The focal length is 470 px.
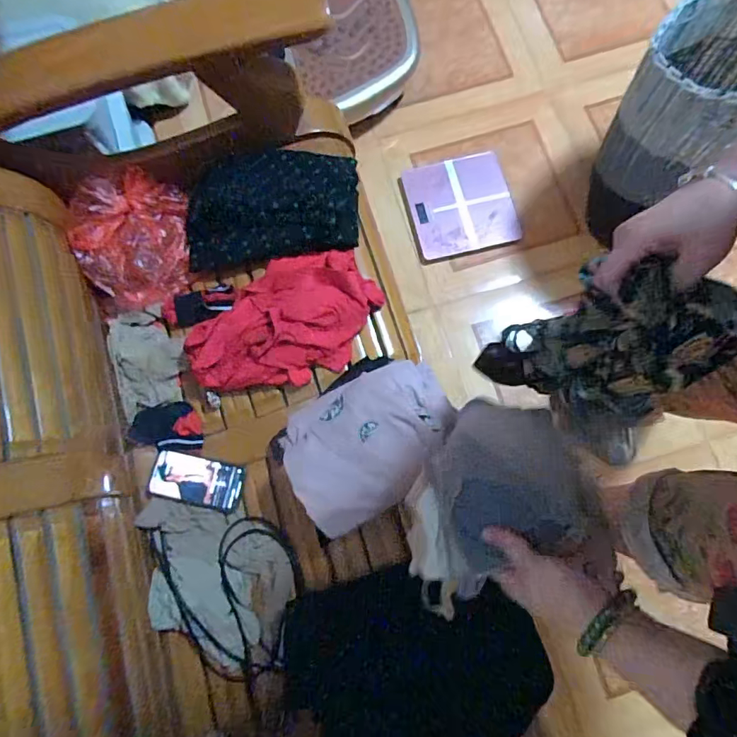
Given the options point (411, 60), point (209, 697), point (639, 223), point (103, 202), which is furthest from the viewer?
point (411, 60)

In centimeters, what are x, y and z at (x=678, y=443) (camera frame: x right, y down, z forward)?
(69.0, 16.8, 105.0)

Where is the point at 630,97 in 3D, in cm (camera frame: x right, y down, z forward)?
(47.3, -48.9, 85.2)

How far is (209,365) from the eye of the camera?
78.7 centimetres

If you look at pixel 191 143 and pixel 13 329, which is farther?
pixel 191 143

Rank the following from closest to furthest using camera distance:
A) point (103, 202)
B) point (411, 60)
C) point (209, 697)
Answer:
1. point (209, 697)
2. point (103, 202)
3. point (411, 60)

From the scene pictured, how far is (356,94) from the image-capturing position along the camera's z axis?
3.765 ft

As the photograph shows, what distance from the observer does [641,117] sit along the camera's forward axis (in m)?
0.85

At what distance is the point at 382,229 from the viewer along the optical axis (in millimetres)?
1172

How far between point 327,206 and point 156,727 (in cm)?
82.1

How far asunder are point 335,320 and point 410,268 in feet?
1.42

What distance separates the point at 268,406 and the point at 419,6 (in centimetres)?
121.5

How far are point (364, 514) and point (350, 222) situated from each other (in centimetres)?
50.1

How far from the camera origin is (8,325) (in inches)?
27.69

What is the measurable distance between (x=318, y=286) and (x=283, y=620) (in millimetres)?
527

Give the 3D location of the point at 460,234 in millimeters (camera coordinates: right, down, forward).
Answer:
(225, -330, 1162)

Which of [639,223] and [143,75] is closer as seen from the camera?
[639,223]

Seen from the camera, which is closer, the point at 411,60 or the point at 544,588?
the point at 544,588

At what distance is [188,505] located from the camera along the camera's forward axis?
78.3cm

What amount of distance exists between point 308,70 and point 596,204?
2.521 feet

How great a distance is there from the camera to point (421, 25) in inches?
50.13

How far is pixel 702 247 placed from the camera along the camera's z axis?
358 millimetres

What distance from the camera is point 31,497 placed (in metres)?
0.61
